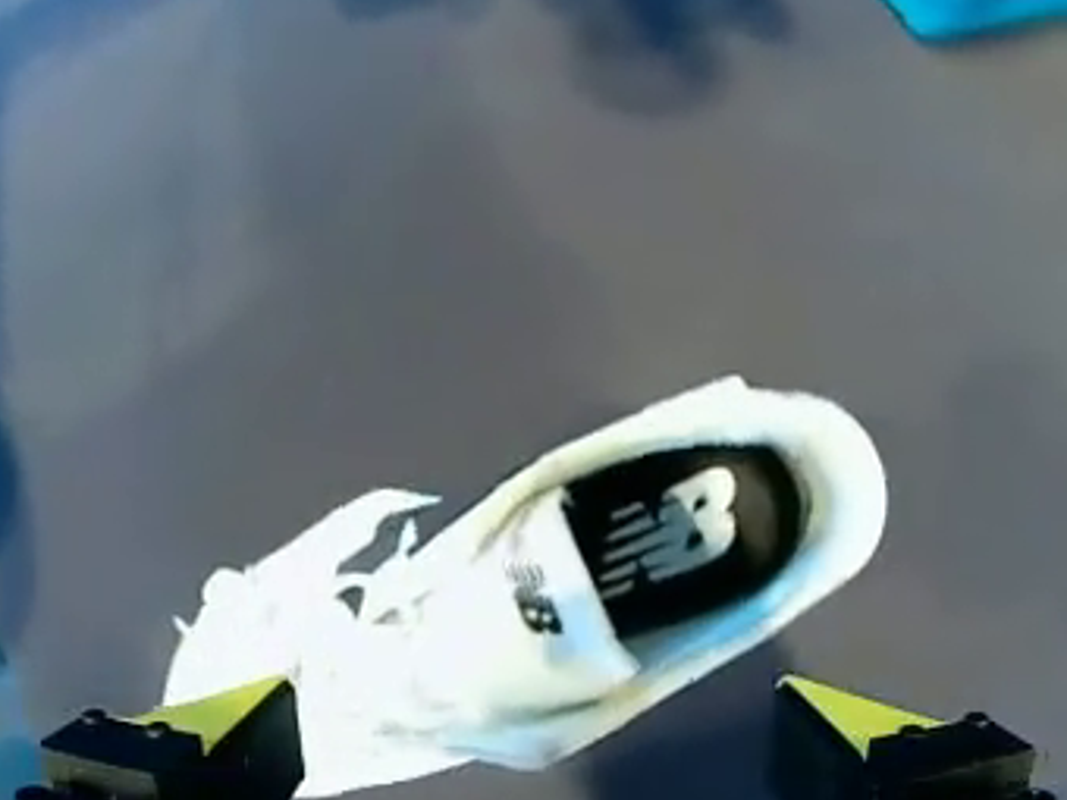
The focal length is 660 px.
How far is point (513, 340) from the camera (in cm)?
27.9
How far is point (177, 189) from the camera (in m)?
0.306
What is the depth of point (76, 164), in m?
0.320
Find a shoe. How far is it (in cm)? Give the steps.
Location: (431, 638)
Edge pixels: (492, 491), (576, 751)
Size in the image = sqrt((576 - 492)^2 + (751 - 491)^2) = 273 px
True size ≈ 7.7 cm
Distance = focal length * true size / size in the image = 660 * 7.7 / 273 = 18.6 cm
